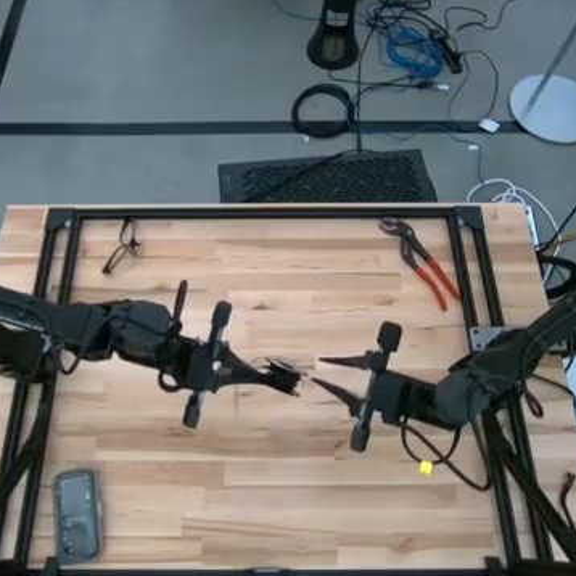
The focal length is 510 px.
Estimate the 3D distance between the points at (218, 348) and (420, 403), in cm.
28.7
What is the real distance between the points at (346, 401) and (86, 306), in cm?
38.5
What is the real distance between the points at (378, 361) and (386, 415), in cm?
8.9
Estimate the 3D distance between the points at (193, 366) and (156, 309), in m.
0.09
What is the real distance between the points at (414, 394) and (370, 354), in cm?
7.8
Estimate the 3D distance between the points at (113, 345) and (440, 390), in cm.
42.4
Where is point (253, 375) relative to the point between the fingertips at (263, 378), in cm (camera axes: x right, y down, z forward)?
-1.4, -0.6, -1.0
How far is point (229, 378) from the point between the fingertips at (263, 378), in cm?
5.1
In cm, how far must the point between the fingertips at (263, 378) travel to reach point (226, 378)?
5.7
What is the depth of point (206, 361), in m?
0.67
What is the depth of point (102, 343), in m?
0.68
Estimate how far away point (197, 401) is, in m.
0.74
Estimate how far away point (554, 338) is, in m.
0.68
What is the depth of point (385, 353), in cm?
72.8
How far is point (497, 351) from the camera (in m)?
0.70
